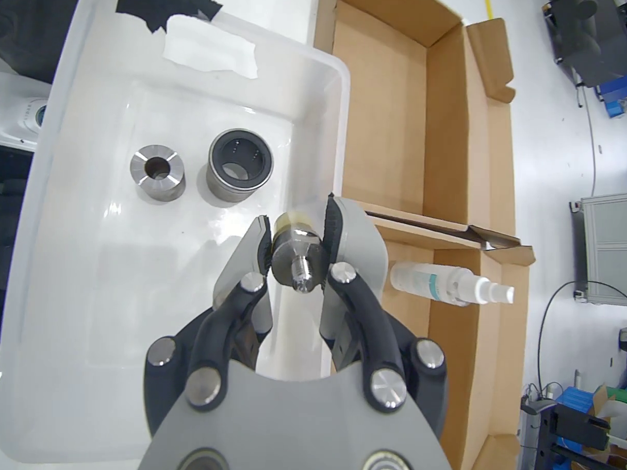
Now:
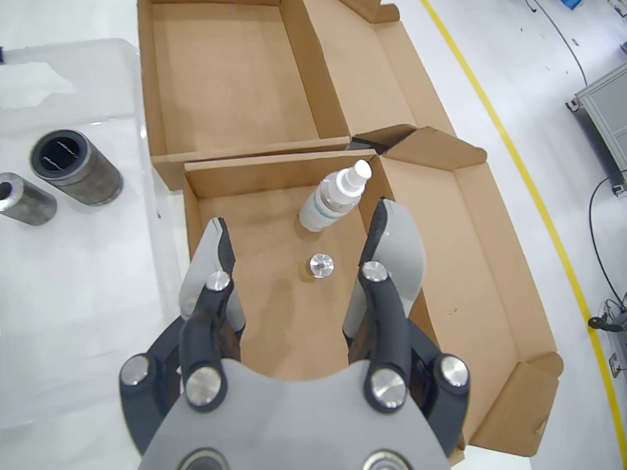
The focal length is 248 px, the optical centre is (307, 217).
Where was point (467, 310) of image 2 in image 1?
[483, 393]
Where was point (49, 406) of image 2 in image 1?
[123, 394]
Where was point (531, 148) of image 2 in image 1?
[527, 231]
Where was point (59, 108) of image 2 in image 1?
[221, 83]
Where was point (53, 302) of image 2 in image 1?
[157, 289]
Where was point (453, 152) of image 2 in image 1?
[520, 257]
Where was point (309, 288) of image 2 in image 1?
hidden
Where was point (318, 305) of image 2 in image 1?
hidden
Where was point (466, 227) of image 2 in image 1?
[497, 317]
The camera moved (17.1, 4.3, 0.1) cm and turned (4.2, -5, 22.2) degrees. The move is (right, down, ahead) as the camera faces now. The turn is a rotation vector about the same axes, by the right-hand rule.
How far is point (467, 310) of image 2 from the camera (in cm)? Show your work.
Same point in image 1: (483, 393)
Lens distortion: too large to triangulate
Depth ≈ 29.4 cm
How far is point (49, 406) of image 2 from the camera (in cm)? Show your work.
Same point in image 1: (123, 394)
Lens distortion: too large to triangulate
Depth ≈ 20.7 cm
